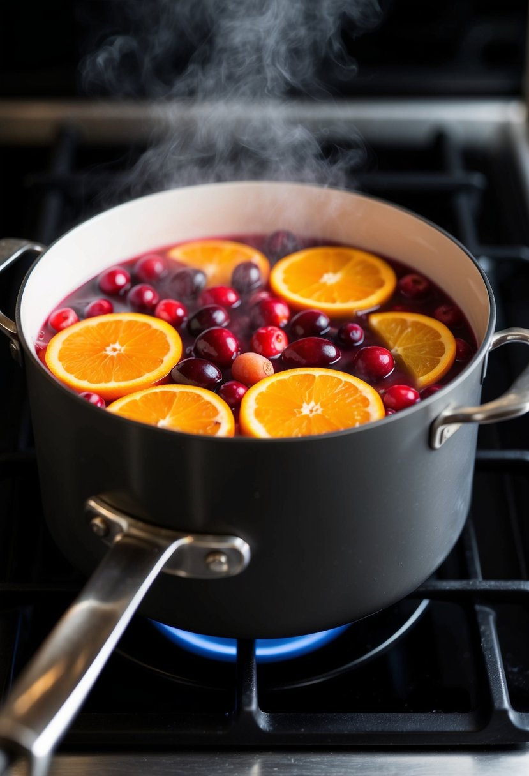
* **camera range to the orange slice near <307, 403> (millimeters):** 714
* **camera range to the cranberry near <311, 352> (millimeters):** 768
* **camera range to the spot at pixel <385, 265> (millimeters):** 854
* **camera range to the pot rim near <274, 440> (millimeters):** 611
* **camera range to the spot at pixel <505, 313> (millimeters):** 950
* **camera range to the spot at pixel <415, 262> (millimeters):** 846
